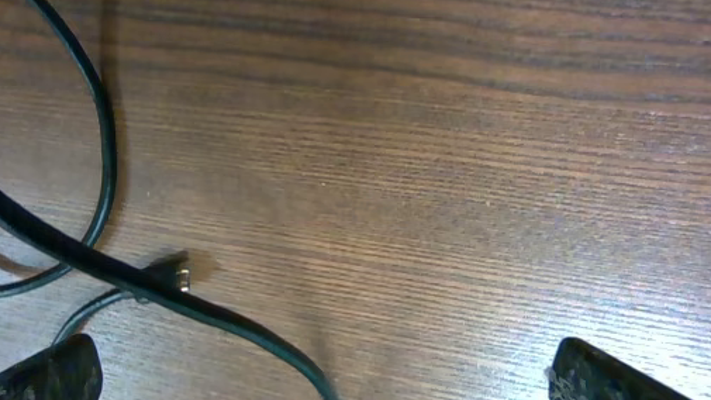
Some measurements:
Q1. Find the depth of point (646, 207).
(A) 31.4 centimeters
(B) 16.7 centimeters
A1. (B) 16.7 centimeters

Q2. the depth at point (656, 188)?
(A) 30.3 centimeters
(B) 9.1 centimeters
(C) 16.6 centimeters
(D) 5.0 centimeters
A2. (C) 16.6 centimeters

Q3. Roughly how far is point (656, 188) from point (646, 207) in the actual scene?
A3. 0.7 centimeters.

